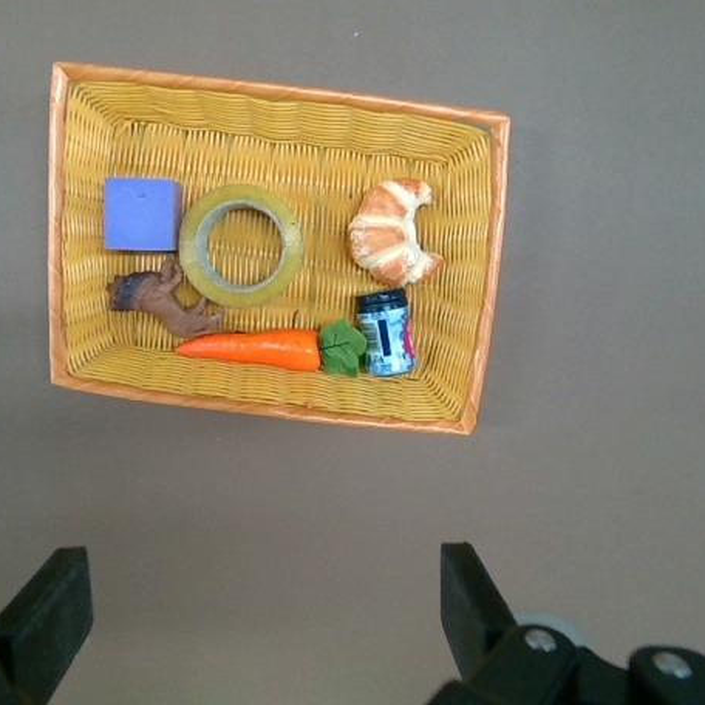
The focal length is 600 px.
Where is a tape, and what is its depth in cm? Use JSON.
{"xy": [221, 201], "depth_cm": 53.3}
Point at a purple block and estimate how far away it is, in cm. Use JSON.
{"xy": [143, 209], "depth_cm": 51.8}
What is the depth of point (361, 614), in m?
0.63
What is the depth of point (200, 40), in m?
0.56
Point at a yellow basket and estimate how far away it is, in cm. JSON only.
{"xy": [314, 147], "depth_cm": 56.7}
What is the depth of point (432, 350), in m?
0.59
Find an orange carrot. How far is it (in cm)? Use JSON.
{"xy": [280, 348], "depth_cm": 56.6}
